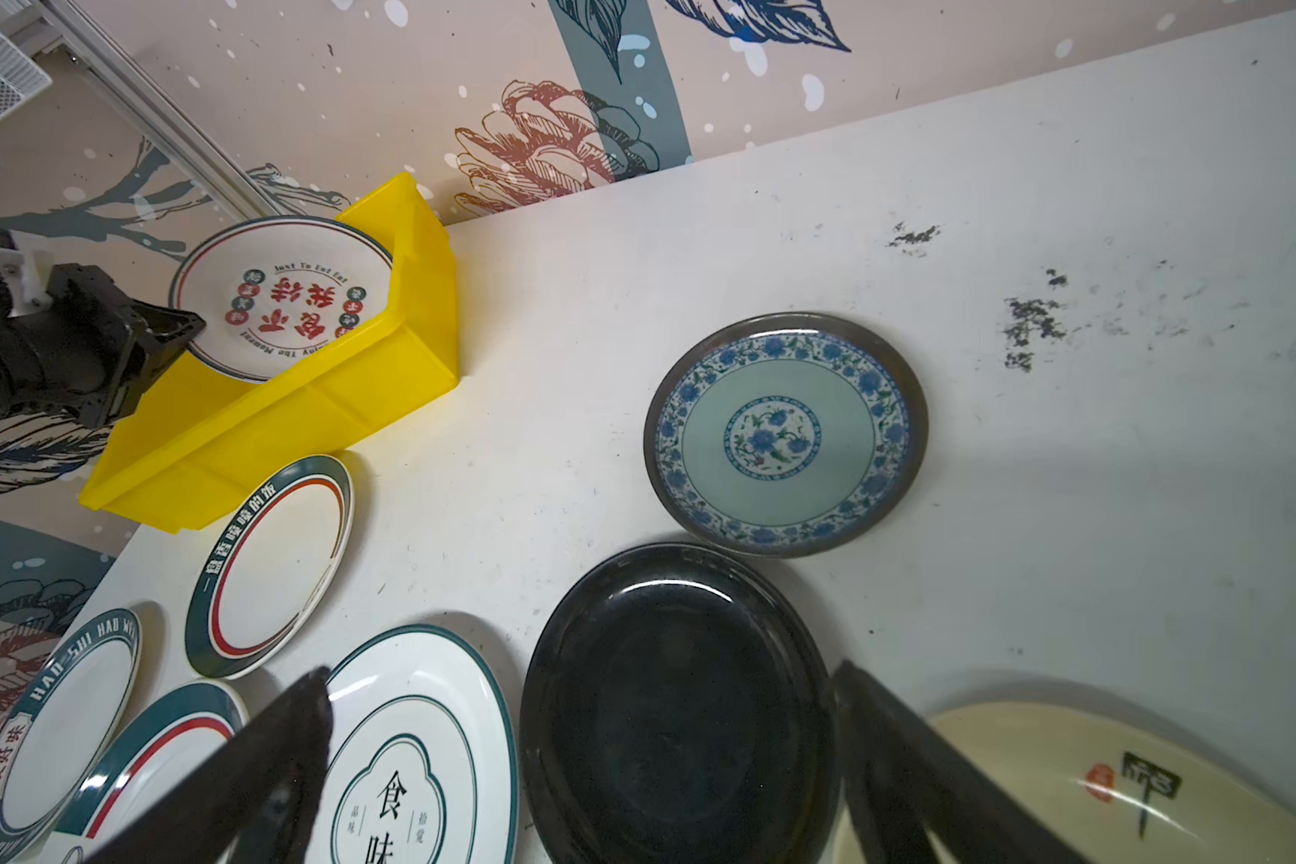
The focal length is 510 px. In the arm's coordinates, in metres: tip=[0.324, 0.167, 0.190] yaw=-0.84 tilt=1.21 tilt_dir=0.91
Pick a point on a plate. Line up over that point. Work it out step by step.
Plate: at (785, 434)
Going straight down, the gripper lands at: (761, 791)
Error right in the picture ≈ 0.049 m
Error up in the picture ≈ 0.158 m
Picture right, in the arm's axes = (cos(yaw), sin(yaw)) = (cos(-0.84), sin(-0.84)) = (0.667, -0.745)
Picture up, in the arm's axes = (-sin(yaw), cos(yaw)) = (0.745, 0.667)
Move = error right · picture right + error up · picture up = 0.049 · (0.667, -0.745) + 0.158 · (0.745, 0.667) = (0.150, 0.069) m
Goal = tip + move = (0.324, 0.167) + (0.150, 0.069) = (0.474, 0.236) m
Distance to move = √(0.150² + 0.069²) = 0.165 m
Lined up to begin with (within 0.02 m)? 0.165 ≥ 0.02, so no
